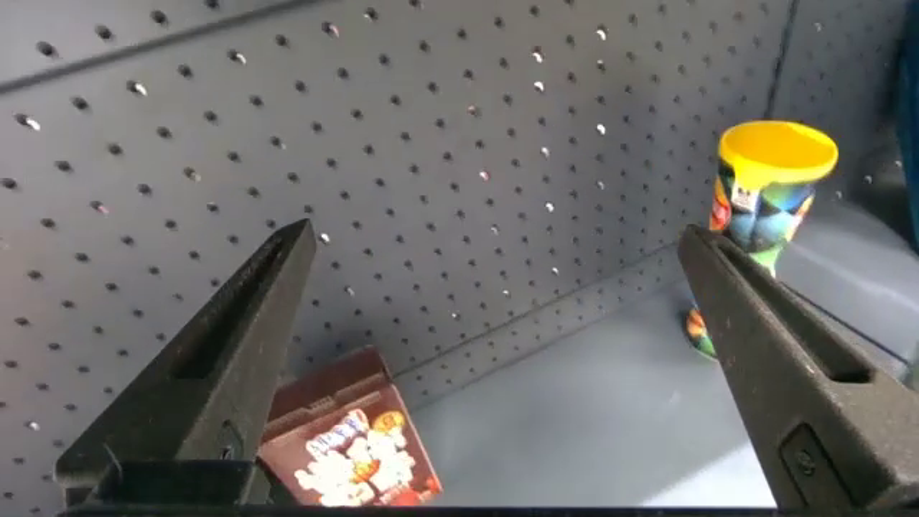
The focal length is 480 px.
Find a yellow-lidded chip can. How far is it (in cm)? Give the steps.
Position in the image: (760, 201)
Edges: (721, 160), (807, 209)
Span in pixels = √((807 − 721)² + (209 − 160)²) = 99 px
True span ≈ 6.7 cm
Depth = focal length × true span / span in pixels = 480 × 6.7 / 99 = 32.5 cm
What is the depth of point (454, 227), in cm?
35.7
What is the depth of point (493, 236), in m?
0.378
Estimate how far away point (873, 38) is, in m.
0.433
